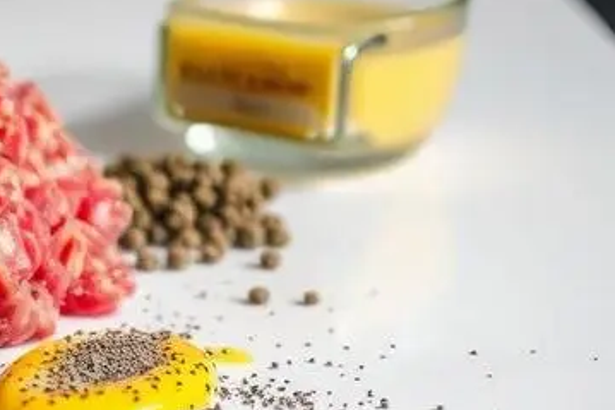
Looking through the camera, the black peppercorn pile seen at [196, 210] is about 103.8 centimetres away.
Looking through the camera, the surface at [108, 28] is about 125.4 centimetres away.
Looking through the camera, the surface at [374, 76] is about 107.9 centimetres away.
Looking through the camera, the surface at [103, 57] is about 121.9 centimetres away.
